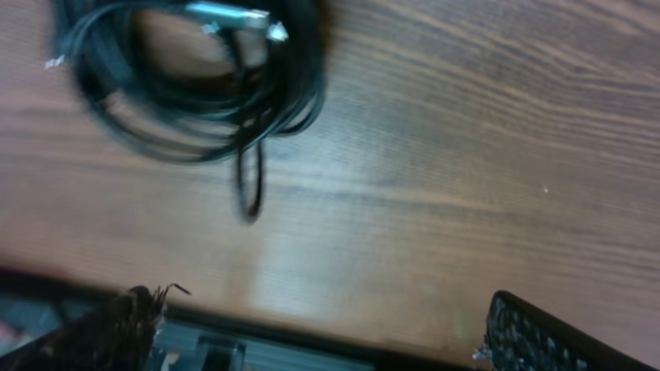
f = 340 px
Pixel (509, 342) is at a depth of 83 mm.
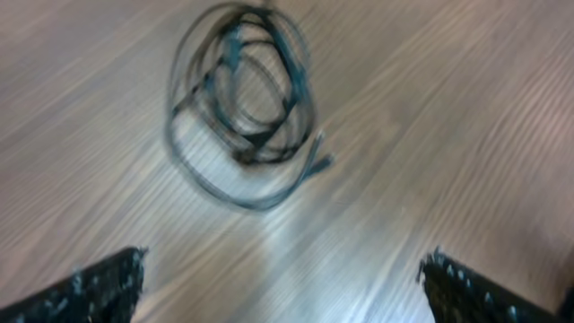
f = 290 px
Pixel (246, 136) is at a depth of 333 mm.
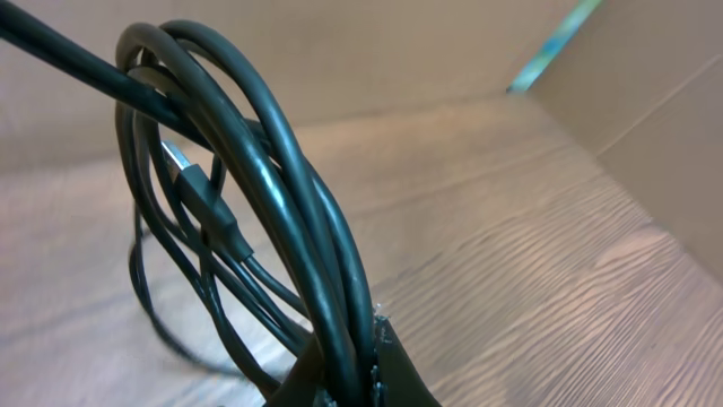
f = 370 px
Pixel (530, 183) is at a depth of 640 mm.
